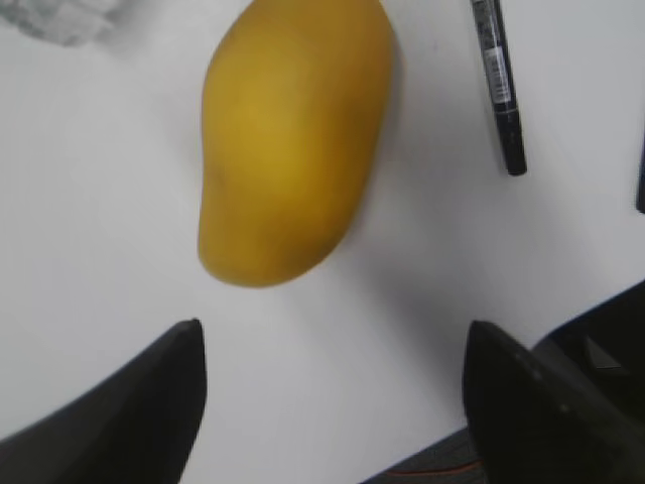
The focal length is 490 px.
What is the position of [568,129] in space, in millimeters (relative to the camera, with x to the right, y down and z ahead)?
(102, -40, 208)

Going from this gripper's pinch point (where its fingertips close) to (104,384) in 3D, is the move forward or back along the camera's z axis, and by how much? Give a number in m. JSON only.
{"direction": "back", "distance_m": 0.031}

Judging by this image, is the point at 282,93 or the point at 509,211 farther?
the point at 509,211

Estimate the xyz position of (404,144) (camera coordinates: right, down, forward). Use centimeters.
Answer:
(3.5, -3.4, 21.0)

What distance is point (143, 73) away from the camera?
20.3cm

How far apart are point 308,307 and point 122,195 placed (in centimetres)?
9.8

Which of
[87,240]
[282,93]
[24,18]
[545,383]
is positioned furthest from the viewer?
[87,240]

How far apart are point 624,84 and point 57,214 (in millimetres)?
246

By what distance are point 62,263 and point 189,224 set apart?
0.06 m

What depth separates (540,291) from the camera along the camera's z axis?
9.08 inches

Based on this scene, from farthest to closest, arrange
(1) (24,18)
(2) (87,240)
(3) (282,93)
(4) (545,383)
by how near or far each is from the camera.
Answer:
(2) (87,240), (1) (24,18), (3) (282,93), (4) (545,383)

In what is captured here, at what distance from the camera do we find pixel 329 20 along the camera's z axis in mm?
154

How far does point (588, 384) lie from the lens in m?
0.56

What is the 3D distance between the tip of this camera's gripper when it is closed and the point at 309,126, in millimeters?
76

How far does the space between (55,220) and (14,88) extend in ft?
0.19

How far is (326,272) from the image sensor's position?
22.9 centimetres

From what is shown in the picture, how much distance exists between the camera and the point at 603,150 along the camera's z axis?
0.690 feet

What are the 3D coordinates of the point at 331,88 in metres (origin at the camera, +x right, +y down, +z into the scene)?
(0.003, -0.043, 0.155)

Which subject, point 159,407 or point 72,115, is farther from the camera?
point 72,115

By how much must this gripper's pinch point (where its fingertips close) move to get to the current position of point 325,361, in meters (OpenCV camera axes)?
(-0.002, 0.032, 0.123)

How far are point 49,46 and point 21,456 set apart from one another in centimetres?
18.3

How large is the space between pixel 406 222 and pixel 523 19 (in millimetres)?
92

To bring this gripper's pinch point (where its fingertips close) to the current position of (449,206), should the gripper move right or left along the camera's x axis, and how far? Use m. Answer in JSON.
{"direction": "right", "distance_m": 0.053}

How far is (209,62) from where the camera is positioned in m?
0.20

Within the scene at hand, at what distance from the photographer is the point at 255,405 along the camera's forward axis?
25.2 centimetres

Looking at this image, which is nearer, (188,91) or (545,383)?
(545,383)

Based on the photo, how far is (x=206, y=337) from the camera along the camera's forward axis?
0.24 metres
